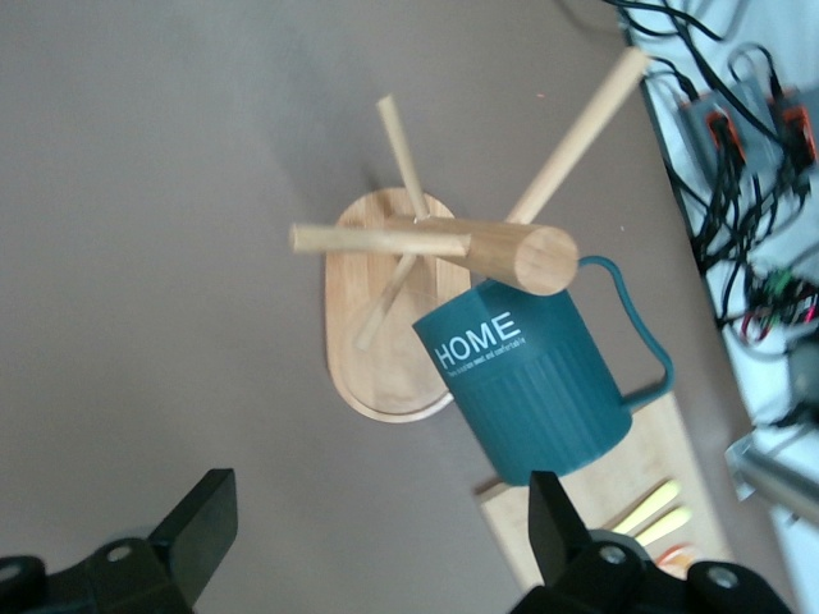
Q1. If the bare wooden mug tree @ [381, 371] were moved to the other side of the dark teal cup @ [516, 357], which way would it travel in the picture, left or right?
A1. right

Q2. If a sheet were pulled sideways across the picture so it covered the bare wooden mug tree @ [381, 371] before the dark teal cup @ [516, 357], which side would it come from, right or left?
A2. left

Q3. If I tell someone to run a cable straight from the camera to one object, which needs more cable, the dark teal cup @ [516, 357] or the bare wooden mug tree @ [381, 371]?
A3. the bare wooden mug tree

